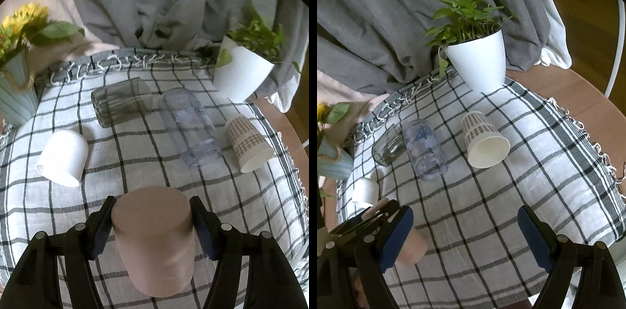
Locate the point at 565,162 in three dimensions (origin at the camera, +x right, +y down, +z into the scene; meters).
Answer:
(0.168, 0.011, 0.235)

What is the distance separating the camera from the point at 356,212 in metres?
0.323

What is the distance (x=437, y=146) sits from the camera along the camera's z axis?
275 millimetres

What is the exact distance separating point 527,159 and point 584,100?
9.23 inches

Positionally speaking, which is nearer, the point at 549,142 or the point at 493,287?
the point at 493,287

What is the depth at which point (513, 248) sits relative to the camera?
0.652 feet

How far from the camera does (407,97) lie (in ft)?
1.482

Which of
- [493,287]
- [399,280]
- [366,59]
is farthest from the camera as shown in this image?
[366,59]

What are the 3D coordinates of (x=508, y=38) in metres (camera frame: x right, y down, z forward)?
(0.109, -0.336, 0.335)

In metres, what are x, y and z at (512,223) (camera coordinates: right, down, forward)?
(0.067, 0.109, 0.219)

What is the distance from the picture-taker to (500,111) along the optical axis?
0.330 metres

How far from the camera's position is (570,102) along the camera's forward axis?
294mm

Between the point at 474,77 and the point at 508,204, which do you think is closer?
the point at 508,204

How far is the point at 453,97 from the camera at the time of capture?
0.401m

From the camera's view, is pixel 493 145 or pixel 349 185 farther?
pixel 349 185

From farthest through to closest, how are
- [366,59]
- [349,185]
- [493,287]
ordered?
[349,185] > [366,59] > [493,287]

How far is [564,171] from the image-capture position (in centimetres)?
22.9

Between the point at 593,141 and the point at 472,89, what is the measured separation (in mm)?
321

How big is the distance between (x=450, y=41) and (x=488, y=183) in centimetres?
29.2

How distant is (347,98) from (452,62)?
396 mm

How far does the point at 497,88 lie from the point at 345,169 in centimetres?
54.4

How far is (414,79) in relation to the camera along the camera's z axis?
1.477ft

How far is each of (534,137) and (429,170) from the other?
0.212 metres
